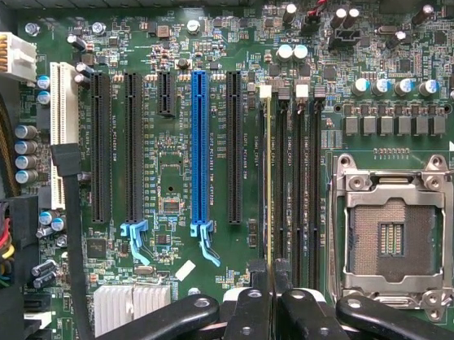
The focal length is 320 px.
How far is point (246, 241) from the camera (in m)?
0.20
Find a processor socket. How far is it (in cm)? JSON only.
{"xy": [390, 256], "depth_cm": 19.3}
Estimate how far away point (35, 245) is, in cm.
19.6
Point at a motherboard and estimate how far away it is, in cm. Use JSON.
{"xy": [242, 134], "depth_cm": 19.6}
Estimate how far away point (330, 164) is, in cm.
19.6
